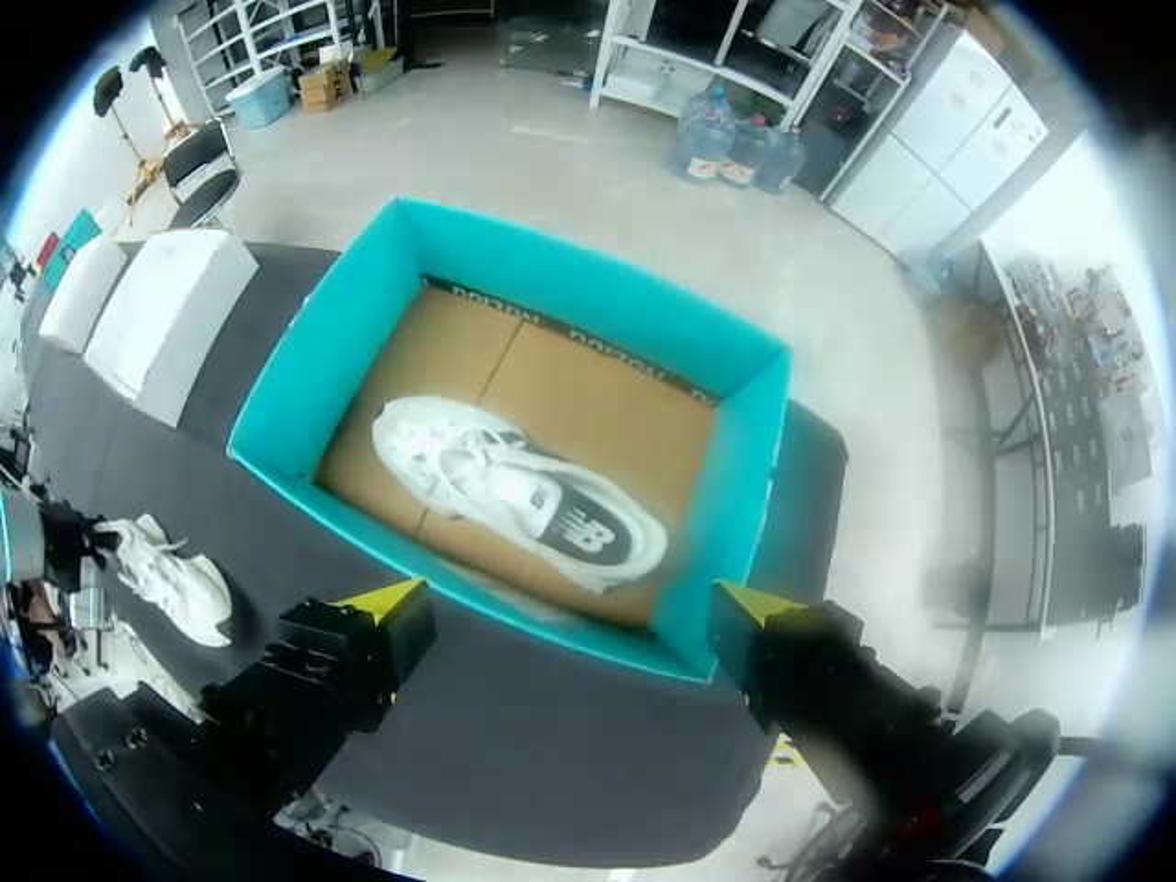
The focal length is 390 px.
[INFO] width (the white sneaker at pixel <460, 458>) (mm): 74
[INFO] the white sneaker at pixel <460, 458> camera range (mm): 309
[INFO] 3D dist the white sneaker at pixel <460, 458> to the teal shoebox at pixel <655, 322> (mm): 216
[INFO] the teal shoebox at pixel <655, 322> depth from viewpoint (mm): 351
